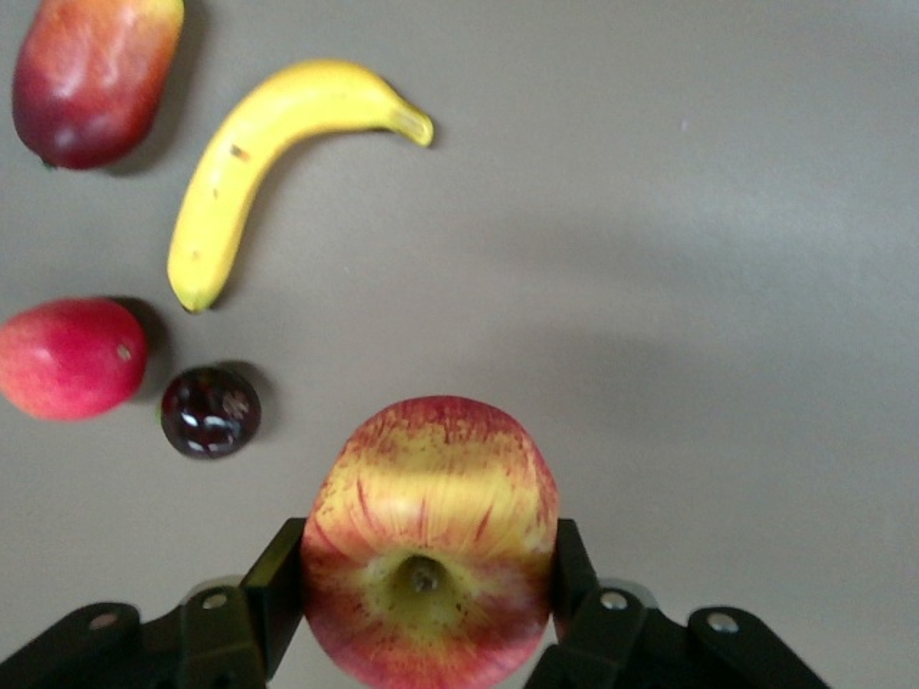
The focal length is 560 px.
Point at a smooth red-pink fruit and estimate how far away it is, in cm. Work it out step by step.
Pixel: (65, 358)
Endpoints: (74, 299), (74, 419)
Size in the image = 419 − 299 = 120 px
Real size ≈ 7.2 cm
Depth = focal length × real size / size in the image = 560 × 7.2 / 120 = 33.6 cm
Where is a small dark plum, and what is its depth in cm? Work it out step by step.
Pixel: (208, 409)
Endpoints: (211, 366), (211, 460)
Size in the image = 460 − 366 = 94 px
Real size ≈ 5.8 cm
Depth = focal length × real size / size in the image = 560 × 5.8 / 94 = 34.6 cm
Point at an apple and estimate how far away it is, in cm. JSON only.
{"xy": [431, 537], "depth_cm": 12.3}
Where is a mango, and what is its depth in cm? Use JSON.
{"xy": [92, 71], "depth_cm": 28.7}
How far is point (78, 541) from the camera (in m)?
0.414
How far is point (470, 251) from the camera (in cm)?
36.2
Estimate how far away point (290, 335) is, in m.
0.375
